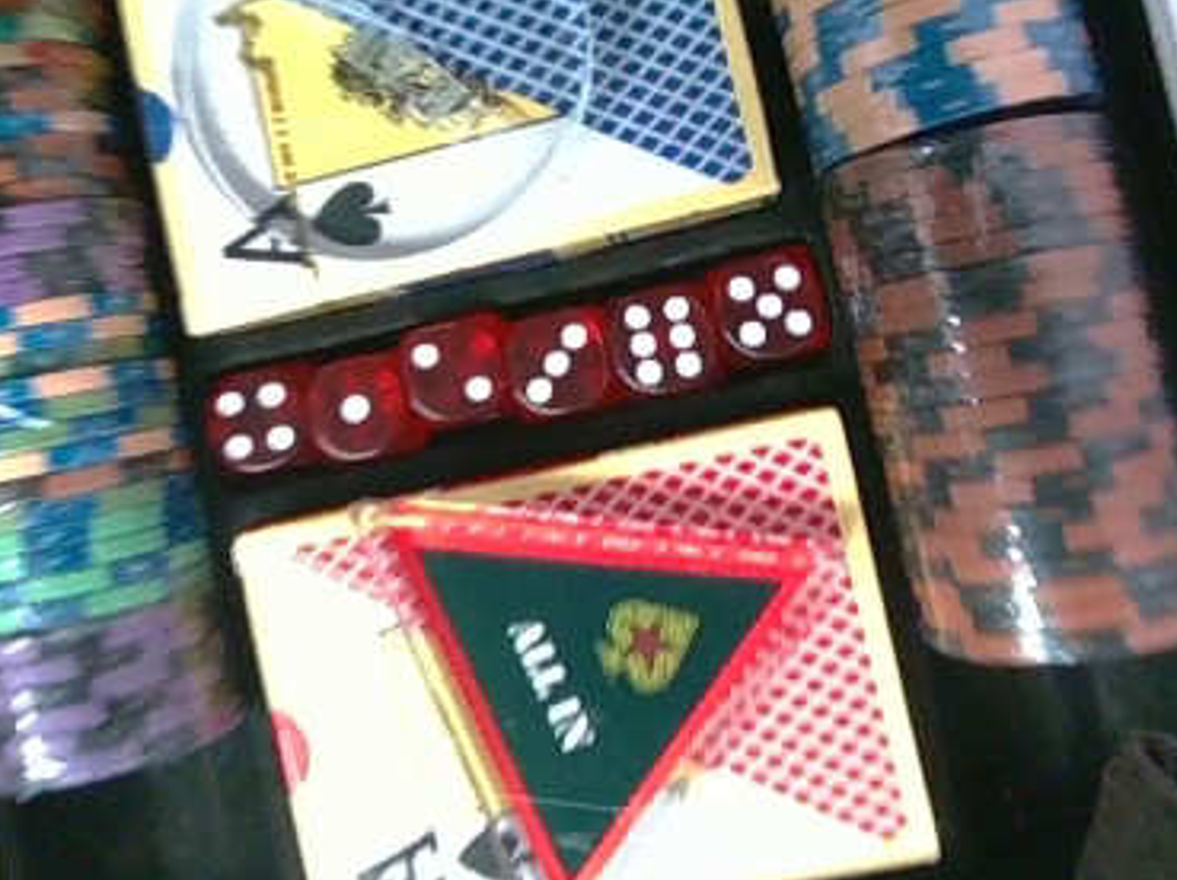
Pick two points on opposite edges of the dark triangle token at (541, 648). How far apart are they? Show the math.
Actual size ~ 4.9 cm
Edge pixels: (398, 553), (688, 746)
Apparent size = sqrt((688 - 398)**2 + (746 - 553)**2) = 348 px
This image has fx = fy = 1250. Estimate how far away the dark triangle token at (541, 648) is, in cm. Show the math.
Depth = focal length * actual size / apparent size = 1250 * 4.9 / 348 = 17.6 cm
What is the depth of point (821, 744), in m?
0.174
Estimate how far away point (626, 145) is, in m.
0.179
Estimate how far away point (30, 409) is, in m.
0.174
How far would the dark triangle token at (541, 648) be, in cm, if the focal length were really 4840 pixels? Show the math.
Depth = focal length * actual size / apparent size = 4840 * 4.9 / 348 = 68.1 cm
